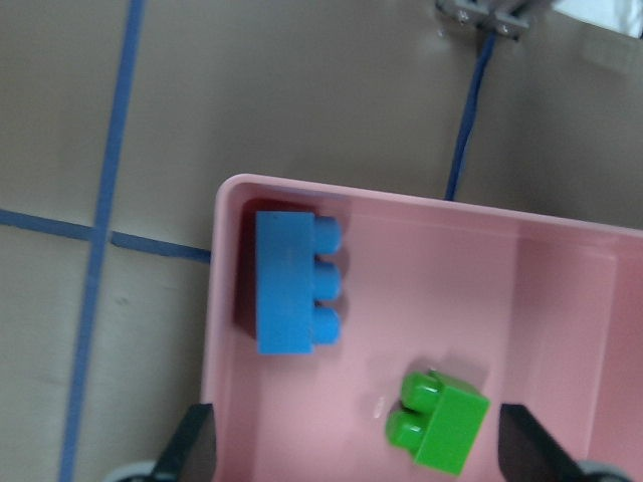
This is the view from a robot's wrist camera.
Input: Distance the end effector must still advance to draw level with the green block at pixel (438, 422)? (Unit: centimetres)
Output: about 16.1 centimetres
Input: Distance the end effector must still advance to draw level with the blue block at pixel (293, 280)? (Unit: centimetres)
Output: about 15.2 centimetres
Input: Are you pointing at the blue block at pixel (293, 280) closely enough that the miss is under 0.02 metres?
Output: no
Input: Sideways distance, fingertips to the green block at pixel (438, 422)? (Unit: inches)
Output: 2.6 inches to the right
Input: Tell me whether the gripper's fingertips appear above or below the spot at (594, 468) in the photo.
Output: above
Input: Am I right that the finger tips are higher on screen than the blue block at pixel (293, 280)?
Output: no
